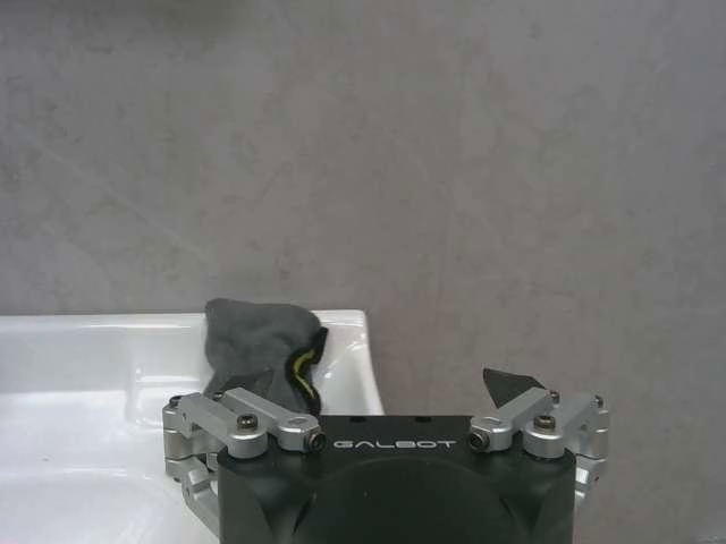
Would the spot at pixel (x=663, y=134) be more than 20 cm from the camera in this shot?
Yes.

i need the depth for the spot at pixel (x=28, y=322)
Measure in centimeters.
Approximately 38.3 cm.

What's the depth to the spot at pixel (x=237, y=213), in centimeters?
Approximately 38.8 cm.

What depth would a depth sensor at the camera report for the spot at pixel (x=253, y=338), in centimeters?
Approximately 35.4 cm.

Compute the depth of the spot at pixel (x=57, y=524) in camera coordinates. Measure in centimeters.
Approximately 29.5 cm.

